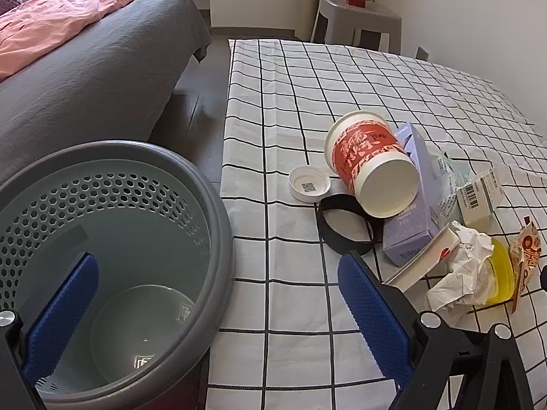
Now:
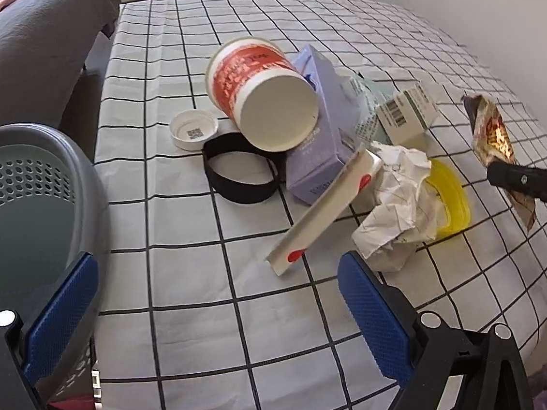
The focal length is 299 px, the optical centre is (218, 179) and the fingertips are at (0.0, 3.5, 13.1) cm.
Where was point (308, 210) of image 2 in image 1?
[399, 271]
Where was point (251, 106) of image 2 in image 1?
[371, 180]
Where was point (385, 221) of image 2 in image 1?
[453, 285]
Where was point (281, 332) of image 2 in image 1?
[362, 363]
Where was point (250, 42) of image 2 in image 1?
[368, 117]
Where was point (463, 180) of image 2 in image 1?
[512, 258]
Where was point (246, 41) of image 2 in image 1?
[365, 116]
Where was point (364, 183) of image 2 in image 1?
[443, 255]
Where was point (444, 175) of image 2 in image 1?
[500, 253]
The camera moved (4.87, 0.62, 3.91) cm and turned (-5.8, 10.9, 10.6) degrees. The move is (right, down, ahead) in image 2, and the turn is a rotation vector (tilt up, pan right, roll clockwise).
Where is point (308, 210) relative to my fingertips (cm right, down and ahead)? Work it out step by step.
Match in image 1: (399, 271)
Lens distortion: too large to triangulate
Depth by eye: about 15.0 cm
Right of the camera: about 4.7 cm
Down from the camera: about 1.6 cm
Offset = (right, down, depth) - fingertips = (4.7, 1.6, 15.0) - (0.0, 3.5, 13.1) = (4.7, -1.9, 1.9) cm
If I closed now, would that point be between the fingertips? no
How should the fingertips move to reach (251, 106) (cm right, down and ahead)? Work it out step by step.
Match in image 1: (371, 180)
Lens distortion: too large to triangulate
Depth by eye: about 17.5 cm
Right of the camera = (x - centre x) * depth / focal length = (251 - 218) * 17.5 / 299 = 1.9 cm
Down from the camera = (y - centre y) * depth / focal length = (106 - 179) * 17.5 / 299 = -4.3 cm
Offset = (right, down, depth) - fingertips = (1.9, -4.3, 17.5) - (0.0, 3.5, 13.1) = (1.9, -7.8, 4.4) cm
If I closed now, would that point be between the fingertips? no
